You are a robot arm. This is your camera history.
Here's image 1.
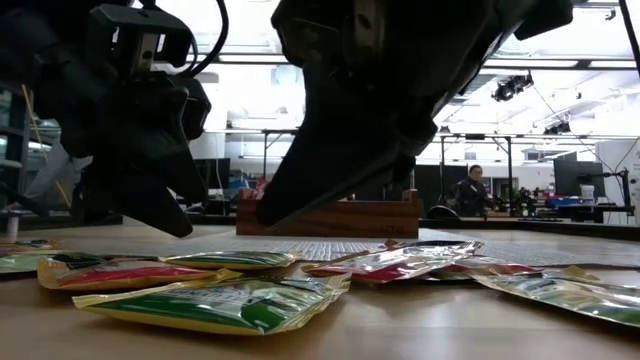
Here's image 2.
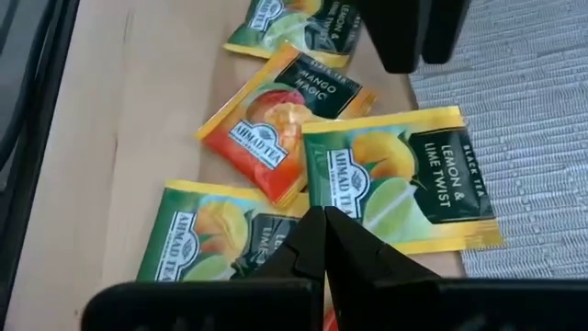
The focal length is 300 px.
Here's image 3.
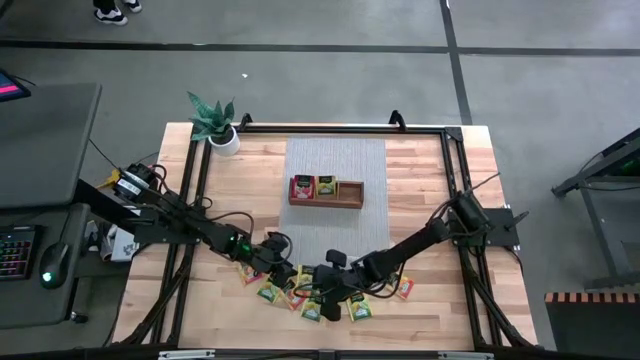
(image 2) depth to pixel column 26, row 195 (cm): 17.4
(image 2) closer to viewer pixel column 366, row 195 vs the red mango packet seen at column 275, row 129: pixel column 366, row 195
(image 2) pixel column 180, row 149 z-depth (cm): 16.6
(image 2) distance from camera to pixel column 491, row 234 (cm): 11.9
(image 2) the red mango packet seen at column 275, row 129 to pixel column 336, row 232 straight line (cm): 8.5
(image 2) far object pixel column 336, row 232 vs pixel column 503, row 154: pixel column 503, row 154
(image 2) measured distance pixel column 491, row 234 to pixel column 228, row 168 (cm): 12.3
